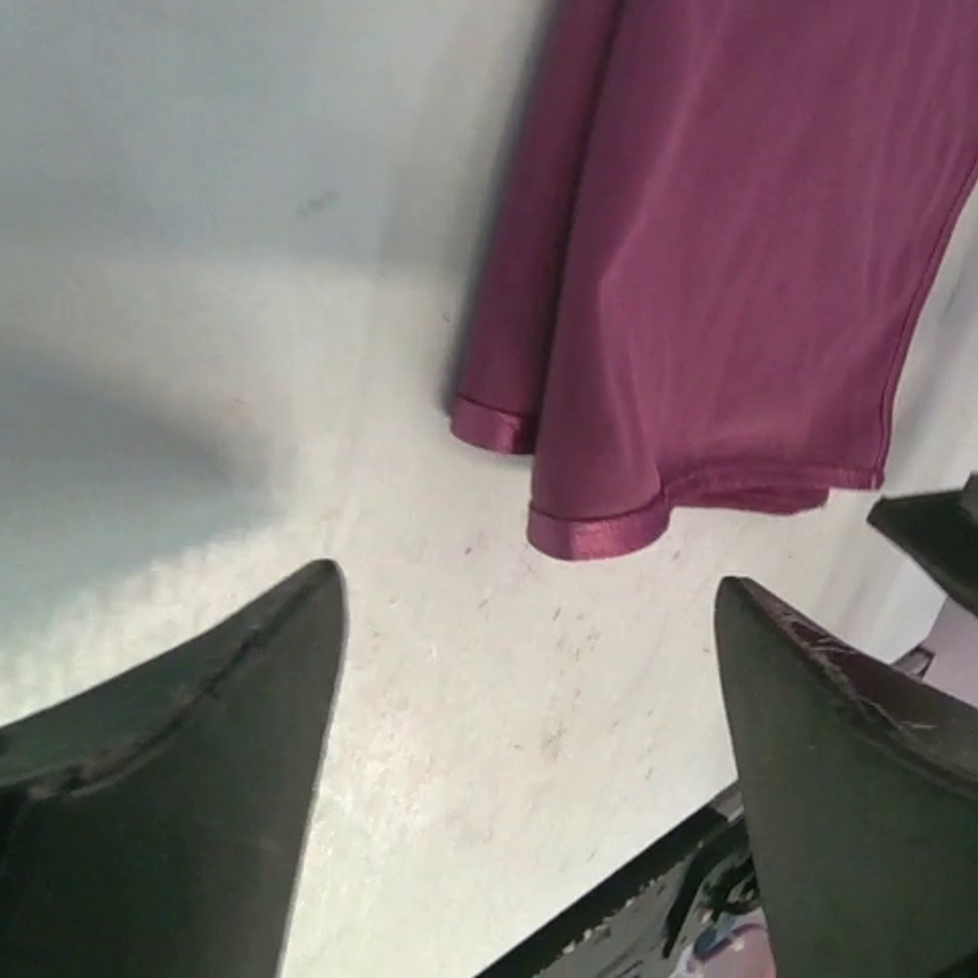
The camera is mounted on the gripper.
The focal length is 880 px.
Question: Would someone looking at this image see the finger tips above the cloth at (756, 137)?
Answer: No.

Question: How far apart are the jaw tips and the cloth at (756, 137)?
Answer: Something like 13.6 cm.

